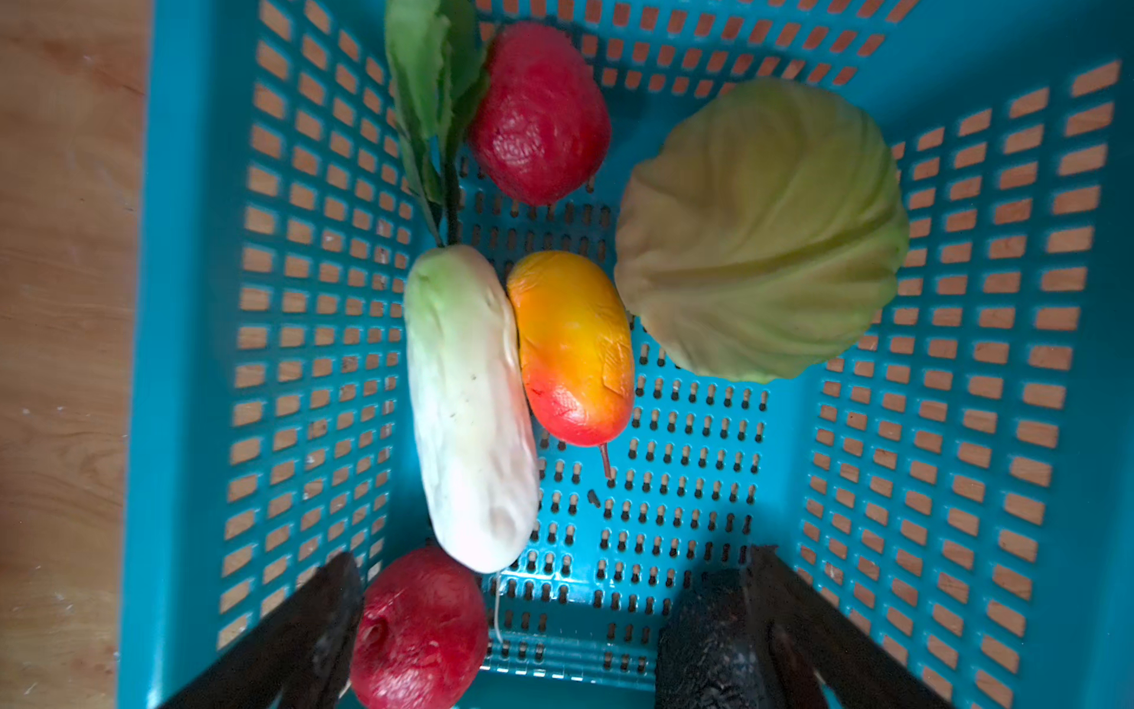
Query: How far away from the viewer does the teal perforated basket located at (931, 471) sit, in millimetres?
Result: 144 millimetres.
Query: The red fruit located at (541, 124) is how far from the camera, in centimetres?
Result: 14.5 centimetres.
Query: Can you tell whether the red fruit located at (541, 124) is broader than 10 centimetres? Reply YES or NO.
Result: NO.
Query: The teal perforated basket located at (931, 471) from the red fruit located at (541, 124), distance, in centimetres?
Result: 18.4 centimetres.
